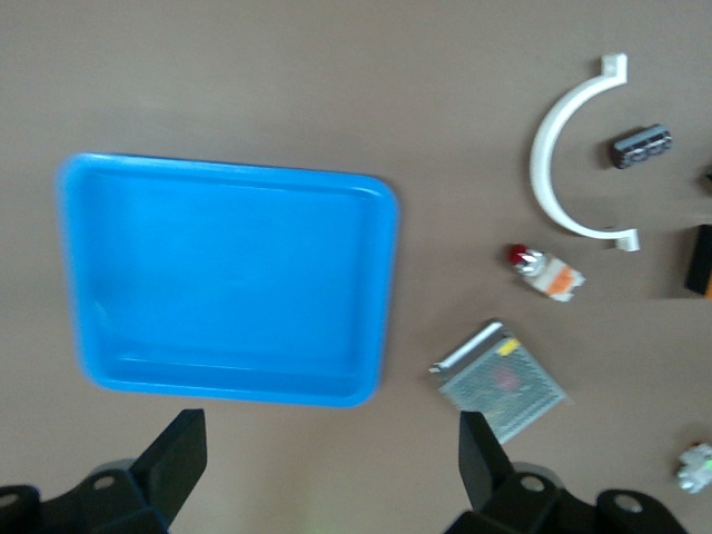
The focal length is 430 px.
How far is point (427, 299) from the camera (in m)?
0.494
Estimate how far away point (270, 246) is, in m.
0.469
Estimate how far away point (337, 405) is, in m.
0.506
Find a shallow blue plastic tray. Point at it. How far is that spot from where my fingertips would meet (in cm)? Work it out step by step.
Where the fingertips would meet: pixel (332, 434), depth ≈ 16.4 cm
Shallow blue plastic tray: pixel (226, 280), depth ≈ 48.0 cm
Forward = object depth − fingertip depth = 48.0 − 16.4 = 31.6 cm
Right of the fingertips ≈ -13.8 cm
Down from the fingertips ≈ -5.2 cm
Total distance = √(forward² + right² + down²) = √(31.6² + (-13.8)² + (-5.2)²) = 34.9 cm
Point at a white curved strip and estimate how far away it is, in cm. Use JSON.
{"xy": [614, 66], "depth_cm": 40.5}
